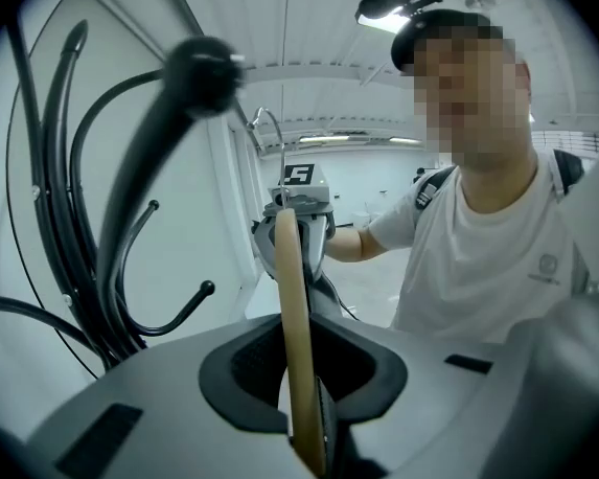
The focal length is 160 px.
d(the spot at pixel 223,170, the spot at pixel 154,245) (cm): 107
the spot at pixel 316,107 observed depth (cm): 226
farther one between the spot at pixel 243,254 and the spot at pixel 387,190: spot at pixel 387,190
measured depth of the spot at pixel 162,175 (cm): 67
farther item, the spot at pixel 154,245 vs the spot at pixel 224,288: spot at pixel 224,288
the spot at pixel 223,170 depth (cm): 139
